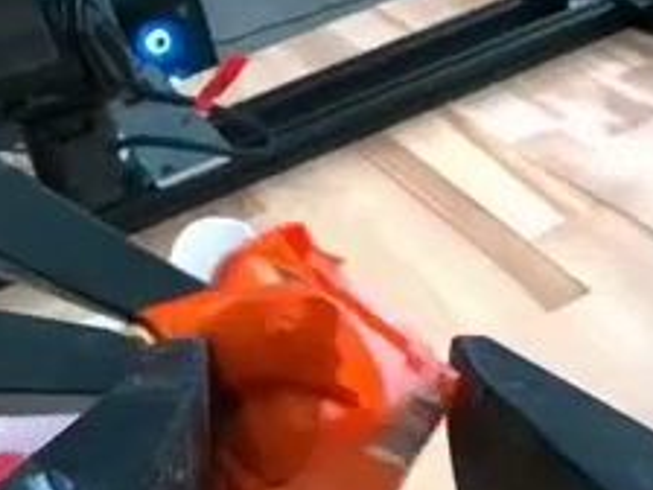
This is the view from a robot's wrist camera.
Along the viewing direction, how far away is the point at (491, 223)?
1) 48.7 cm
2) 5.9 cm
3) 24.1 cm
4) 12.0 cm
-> 1
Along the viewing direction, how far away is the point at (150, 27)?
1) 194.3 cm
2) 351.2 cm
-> 1
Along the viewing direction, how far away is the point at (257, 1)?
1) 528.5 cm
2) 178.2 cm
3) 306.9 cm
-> 3
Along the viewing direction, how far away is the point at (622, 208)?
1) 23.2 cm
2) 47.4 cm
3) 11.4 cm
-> 2
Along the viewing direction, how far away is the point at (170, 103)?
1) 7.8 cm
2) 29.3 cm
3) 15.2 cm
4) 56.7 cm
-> 4
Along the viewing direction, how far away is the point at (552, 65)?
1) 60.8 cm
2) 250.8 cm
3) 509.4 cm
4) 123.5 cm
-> 1
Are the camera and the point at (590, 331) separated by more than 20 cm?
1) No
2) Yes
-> 2
